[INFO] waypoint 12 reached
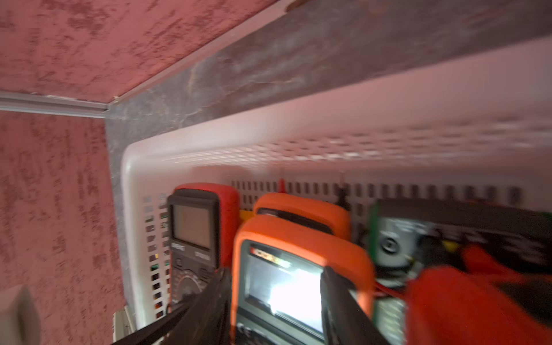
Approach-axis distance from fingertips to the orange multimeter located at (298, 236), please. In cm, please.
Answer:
2.2 centimetres.
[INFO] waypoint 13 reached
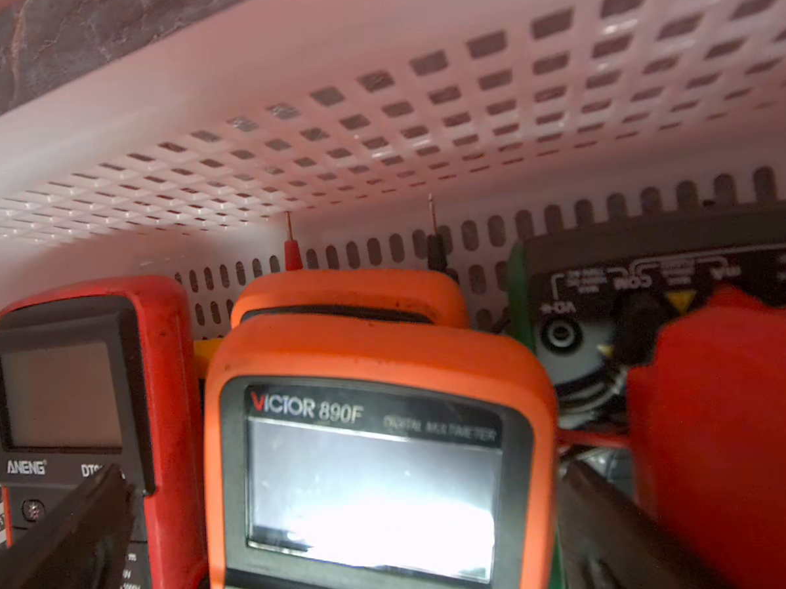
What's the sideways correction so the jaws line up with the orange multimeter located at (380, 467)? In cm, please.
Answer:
Right 0.9 centimetres.
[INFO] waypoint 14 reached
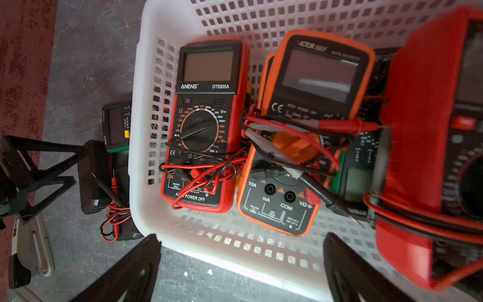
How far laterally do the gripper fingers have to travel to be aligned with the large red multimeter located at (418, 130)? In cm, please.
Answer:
Right 12.4 centimetres.
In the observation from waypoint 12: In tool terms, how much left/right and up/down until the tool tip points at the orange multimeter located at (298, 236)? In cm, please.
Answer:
Right 1.4 centimetres, then up 0.5 centimetres.
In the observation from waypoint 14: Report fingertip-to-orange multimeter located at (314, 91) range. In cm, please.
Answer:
12.6 centimetres.
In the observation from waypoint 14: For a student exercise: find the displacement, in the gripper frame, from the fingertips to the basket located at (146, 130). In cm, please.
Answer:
Left 10.7 centimetres, then up 1.8 centimetres, then forward 11.9 centimetres.
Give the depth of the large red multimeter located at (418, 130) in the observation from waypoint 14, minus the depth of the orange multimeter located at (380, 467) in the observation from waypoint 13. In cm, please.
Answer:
2.7 centimetres.
